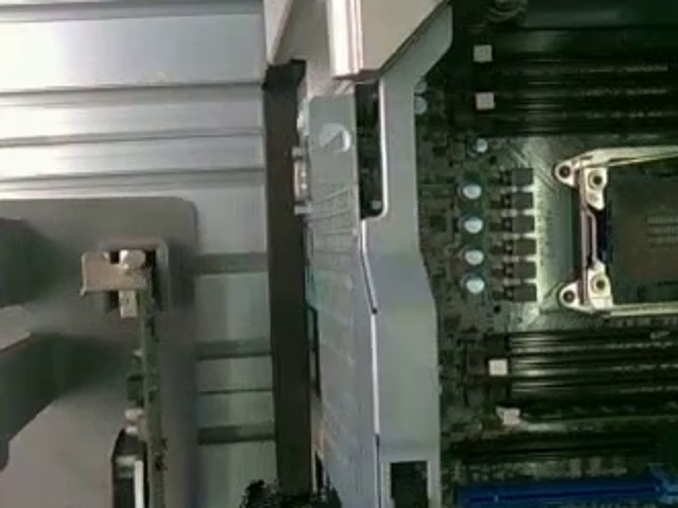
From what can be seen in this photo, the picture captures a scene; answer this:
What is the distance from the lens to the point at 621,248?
377mm

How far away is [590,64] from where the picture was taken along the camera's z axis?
0.374 m

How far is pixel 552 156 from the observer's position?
0.373 metres

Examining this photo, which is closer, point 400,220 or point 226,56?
point 400,220

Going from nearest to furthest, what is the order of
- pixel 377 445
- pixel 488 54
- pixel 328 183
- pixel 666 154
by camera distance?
pixel 377 445
pixel 328 183
pixel 488 54
pixel 666 154

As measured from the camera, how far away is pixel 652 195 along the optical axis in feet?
1.242

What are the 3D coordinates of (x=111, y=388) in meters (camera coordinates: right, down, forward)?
(-0.104, 0.061, 0.359)

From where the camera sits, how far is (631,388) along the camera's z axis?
0.378m

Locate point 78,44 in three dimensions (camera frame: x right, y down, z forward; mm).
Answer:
(-119, -96, 361)

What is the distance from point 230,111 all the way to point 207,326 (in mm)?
100

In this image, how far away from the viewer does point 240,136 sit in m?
0.372

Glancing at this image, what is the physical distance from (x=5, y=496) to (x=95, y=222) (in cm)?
13.3

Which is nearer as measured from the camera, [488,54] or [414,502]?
[414,502]

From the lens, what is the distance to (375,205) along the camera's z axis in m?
0.226

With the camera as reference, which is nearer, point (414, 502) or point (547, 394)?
point (414, 502)

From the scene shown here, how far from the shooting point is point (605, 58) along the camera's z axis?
0.375 metres

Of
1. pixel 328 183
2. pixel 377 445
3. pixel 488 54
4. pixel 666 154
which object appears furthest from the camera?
pixel 666 154

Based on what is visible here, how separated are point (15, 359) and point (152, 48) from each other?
16.3cm

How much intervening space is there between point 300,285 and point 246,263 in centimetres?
3.1

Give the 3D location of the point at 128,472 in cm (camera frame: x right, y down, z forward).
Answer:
(-7.8, 8.0, 28.8)

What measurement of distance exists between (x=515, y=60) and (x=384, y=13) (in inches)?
6.66

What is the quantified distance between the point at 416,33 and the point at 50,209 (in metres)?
0.207

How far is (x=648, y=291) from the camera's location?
1.244 ft
